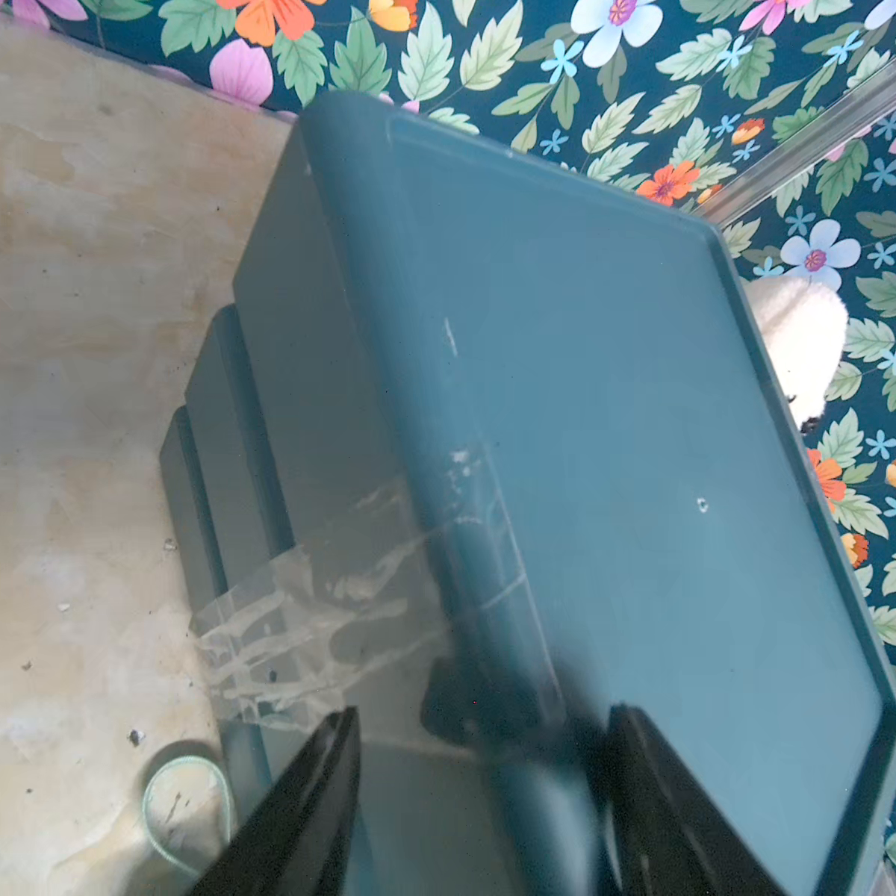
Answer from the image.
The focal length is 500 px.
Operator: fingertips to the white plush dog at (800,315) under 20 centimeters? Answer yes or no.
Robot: No.
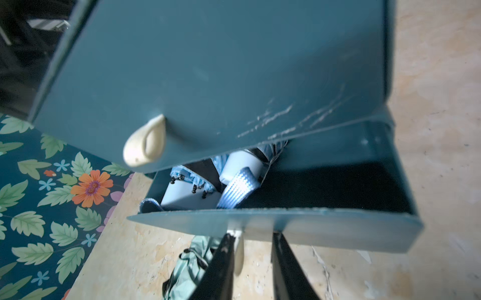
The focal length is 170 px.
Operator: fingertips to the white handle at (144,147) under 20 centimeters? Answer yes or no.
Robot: Yes.
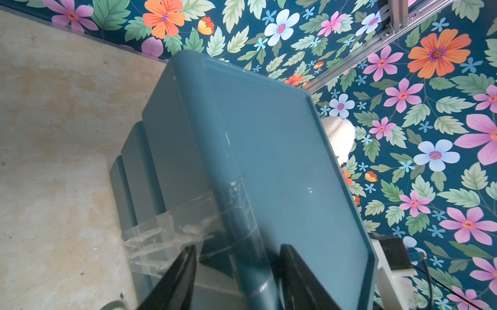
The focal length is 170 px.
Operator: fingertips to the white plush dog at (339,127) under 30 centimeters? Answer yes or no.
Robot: No.
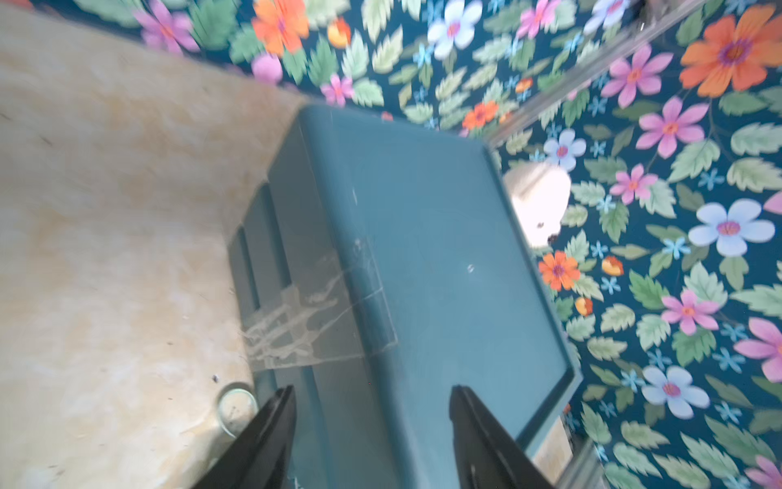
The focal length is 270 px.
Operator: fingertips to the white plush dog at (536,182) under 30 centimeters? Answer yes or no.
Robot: No.
